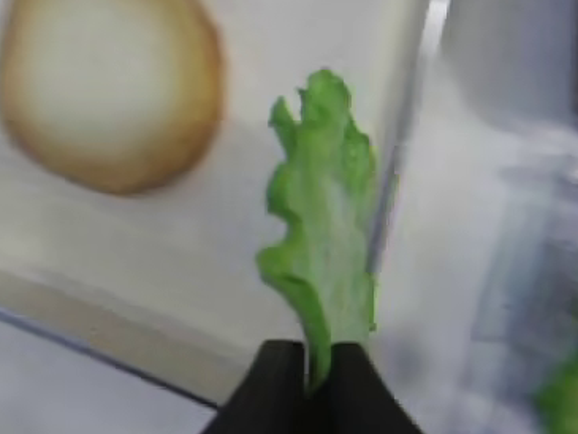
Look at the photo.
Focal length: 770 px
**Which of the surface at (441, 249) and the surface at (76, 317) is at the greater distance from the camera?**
the surface at (76, 317)

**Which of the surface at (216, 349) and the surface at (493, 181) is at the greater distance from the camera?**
the surface at (216, 349)

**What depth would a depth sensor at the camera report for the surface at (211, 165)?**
About 0.300 m from the camera.

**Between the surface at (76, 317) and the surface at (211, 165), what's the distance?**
Approximately 0.088 m.

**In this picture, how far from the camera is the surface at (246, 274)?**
Around 0.300 m.

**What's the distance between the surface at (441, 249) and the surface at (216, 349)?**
That's roughly 0.099 m.

